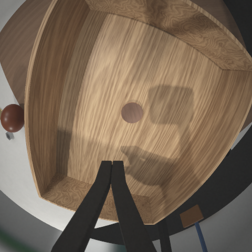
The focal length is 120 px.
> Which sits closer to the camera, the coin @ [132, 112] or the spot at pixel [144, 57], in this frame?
the spot at pixel [144, 57]
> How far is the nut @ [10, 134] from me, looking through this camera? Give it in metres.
0.146 m
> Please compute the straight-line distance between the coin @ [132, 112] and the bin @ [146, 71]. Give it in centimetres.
4.9 cm
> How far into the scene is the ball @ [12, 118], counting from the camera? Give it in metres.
0.104 m
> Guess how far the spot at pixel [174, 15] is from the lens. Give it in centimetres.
6.4 cm
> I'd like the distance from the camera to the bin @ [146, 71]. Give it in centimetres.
11.9 cm
